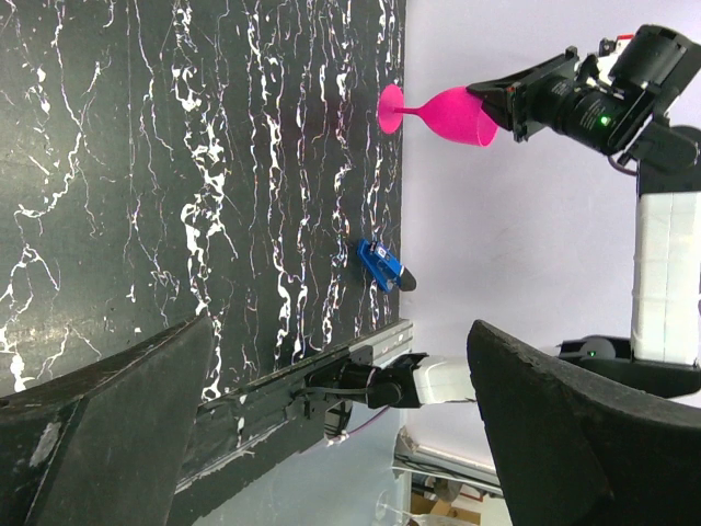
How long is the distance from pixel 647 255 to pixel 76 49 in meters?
0.566

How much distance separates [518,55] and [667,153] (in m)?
0.470

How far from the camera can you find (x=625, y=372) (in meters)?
0.460

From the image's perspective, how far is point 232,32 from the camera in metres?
0.468

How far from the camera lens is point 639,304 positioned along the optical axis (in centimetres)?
46.0

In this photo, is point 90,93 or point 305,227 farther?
point 305,227

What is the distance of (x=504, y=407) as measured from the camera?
11.1 centimetres

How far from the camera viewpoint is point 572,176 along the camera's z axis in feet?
2.478

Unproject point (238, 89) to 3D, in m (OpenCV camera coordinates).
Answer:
(-0.118, -0.198, 0.479)

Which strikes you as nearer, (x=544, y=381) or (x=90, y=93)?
(x=544, y=381)

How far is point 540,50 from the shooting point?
769mm

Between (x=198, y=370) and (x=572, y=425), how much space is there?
0.105 meters

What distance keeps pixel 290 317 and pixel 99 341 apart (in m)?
0.263

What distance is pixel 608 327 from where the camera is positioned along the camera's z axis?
2.433ft

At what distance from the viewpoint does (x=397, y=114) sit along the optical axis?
27.19 inches

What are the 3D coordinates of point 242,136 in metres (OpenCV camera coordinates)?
(-0.115, -0.148, 0.490)

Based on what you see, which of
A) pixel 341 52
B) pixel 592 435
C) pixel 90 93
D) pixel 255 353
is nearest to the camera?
pixel 592 435
